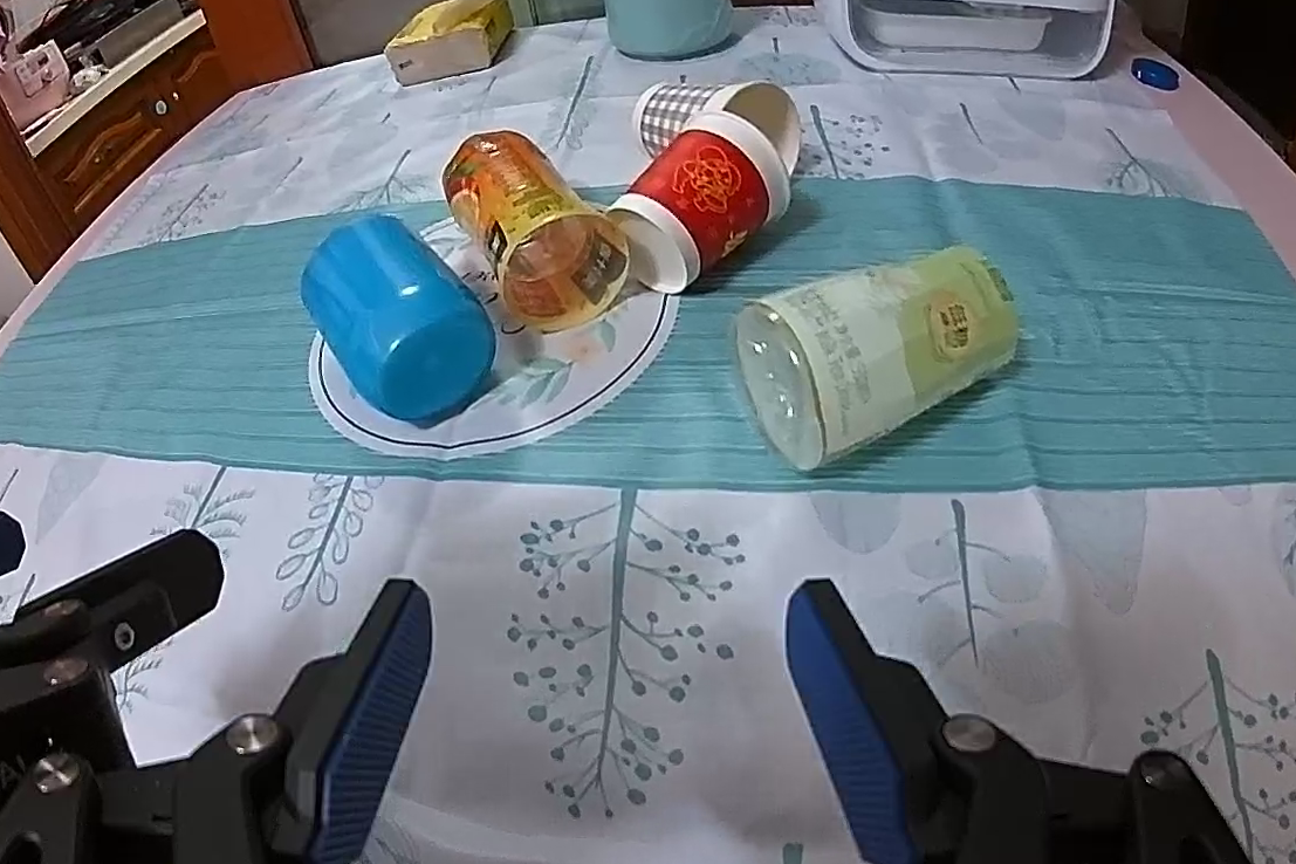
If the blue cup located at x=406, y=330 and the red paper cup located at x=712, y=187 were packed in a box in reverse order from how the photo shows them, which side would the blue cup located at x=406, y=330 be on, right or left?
Right
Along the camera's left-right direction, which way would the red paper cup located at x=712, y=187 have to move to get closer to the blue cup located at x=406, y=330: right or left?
Left
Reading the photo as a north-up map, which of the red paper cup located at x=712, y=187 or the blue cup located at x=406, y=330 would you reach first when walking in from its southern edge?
The blue cup
